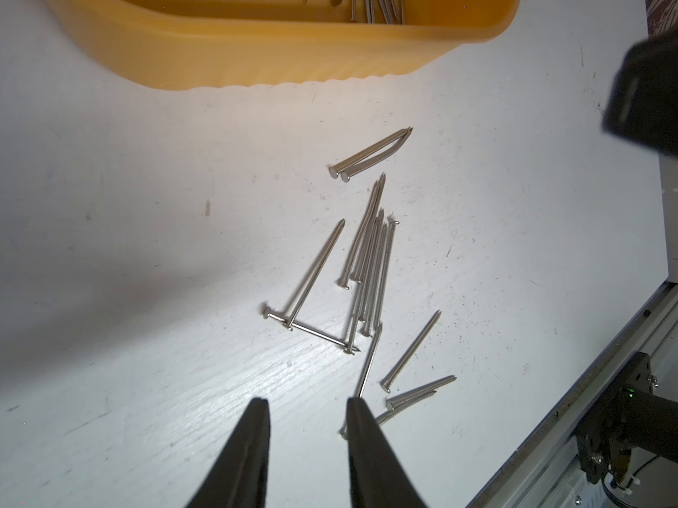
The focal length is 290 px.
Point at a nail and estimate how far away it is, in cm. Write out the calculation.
Pixel: (388, 379)
Edge pixels: (383, 388), (433, 314)
Size in the image = sqrt((433 - 383)^2 + (388 - 314)^2) = 89 px
Real size: about 6.7 cm
Depth = focal length * real size / size in the image = 290 * 6.7 / 89 = 21.8 cm
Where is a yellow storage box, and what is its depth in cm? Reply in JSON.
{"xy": [176, 45], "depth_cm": 9.0}
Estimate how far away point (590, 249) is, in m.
0.348
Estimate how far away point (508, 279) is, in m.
0.272
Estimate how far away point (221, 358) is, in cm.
15.4
